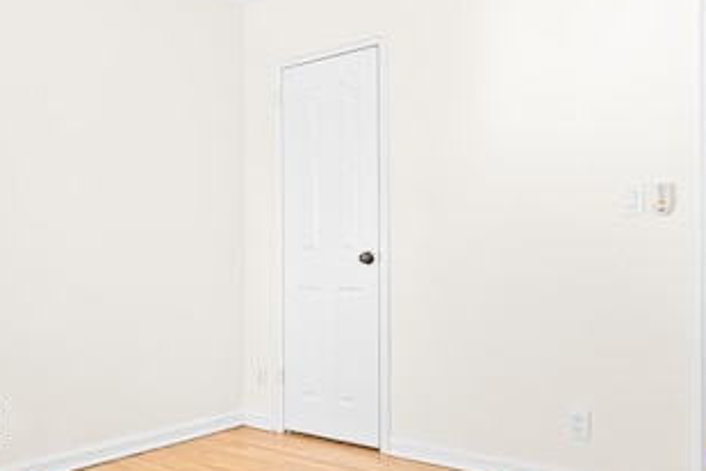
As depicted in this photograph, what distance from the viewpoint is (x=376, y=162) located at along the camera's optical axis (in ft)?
12.5

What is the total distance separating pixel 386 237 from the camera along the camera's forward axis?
3.73m

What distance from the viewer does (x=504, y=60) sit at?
11.2 ft

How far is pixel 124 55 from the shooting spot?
3.50 metres

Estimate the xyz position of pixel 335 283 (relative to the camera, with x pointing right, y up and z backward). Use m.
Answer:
(-0.12, -0.27, -3.93)

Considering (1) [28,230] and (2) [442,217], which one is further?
(2) [442,217]

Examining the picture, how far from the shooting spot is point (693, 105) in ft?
9.82

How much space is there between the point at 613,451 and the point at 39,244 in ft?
8.71

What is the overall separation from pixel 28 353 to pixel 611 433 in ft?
8.36

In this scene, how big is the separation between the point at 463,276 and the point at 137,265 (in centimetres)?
165

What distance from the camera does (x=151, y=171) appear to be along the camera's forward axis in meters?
3.64

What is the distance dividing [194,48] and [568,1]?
6.45ft

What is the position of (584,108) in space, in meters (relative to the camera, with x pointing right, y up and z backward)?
(0.96, 0.55, -3.24)

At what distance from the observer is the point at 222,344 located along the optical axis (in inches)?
161

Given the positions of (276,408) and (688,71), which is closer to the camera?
(688,71)

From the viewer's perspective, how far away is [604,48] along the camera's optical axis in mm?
3190

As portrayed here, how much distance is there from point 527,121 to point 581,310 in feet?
2.88

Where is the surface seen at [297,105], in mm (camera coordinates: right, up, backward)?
(-347, 762, -4102)

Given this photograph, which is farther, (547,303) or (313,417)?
(313,417)

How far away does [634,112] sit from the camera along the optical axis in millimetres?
3121

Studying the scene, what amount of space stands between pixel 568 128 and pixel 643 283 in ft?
2.39
